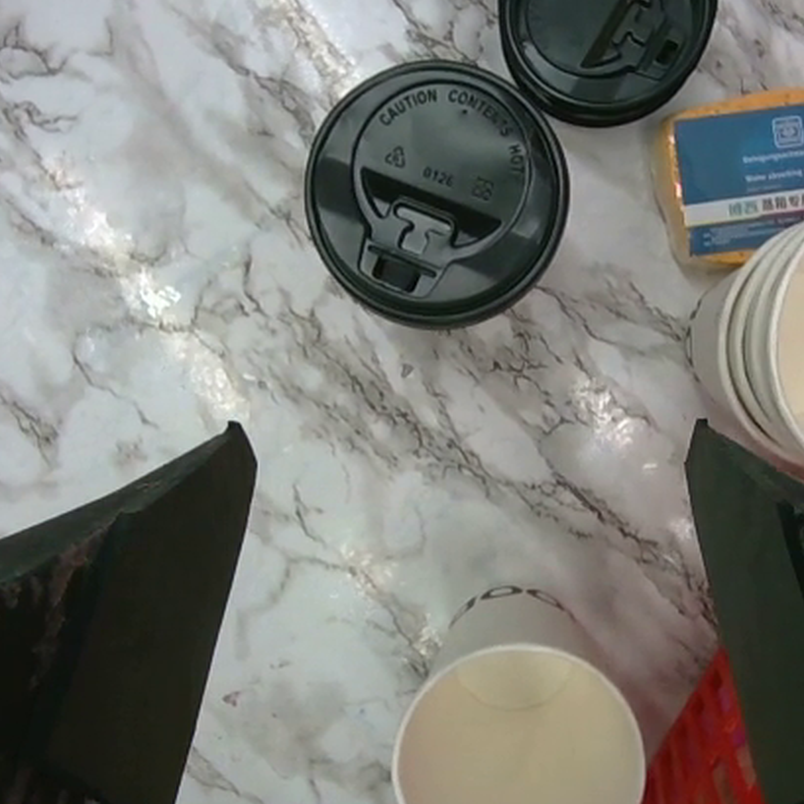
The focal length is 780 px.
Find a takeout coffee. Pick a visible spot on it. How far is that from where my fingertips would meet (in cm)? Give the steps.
Where the fingertips would meet: at (467, 452), depth ~ 14.9 cm
Takeout coffee: at (437, 191), depth ~ 25.4 cm
Forward = object depth - fingertip depth = 25.4 - 14.9 = 10.5 cm
Right of the fingertips ~ -1.4 cm
Down from the fingertips ~ -7.2 cm
Distance = sqrt(forward**2 + right**2 + down**2) = sqrt(10.5**2 + (-1.4)**2 + (-7.2)**2) = 12.8 cm
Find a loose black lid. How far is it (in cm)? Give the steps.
Location: (610, 8)
Edges: (500, 10), (716, 10)
Apparent size = 716 - 500 = 216 px
Real size ~ 9.2 cm
Distance = focal length * real size / apparent size = 780 * 9.2 / 216 = 33.2 cm
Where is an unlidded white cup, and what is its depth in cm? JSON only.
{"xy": [514, 740], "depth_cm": 34.7}
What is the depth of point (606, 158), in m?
0.37
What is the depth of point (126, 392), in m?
0.37
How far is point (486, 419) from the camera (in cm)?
37.4
